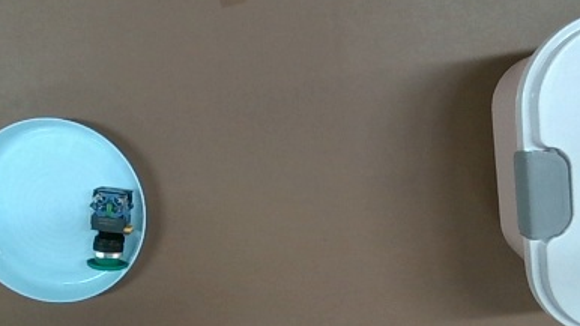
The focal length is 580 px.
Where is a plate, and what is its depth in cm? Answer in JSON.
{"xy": [30, 181], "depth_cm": 58.3}
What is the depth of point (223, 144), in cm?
56.7
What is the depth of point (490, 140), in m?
0.555
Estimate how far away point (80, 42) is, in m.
0.555
